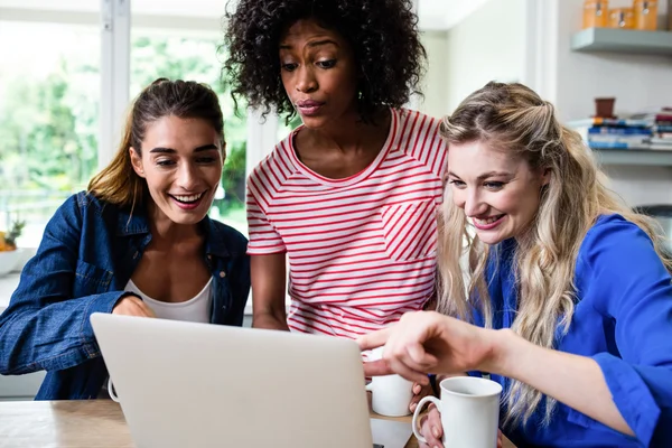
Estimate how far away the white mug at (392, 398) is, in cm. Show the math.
Edges: (365, 387), (412, 387)
Actual size ≈ 7.7 cm
Size in pixels = 412 − 365 = 47 px
Focal length ≈ 670 px
Depth = focal length × actual size ÷ size in pixels = 670 × 7.7 ÷ 47 = 109.8 cm
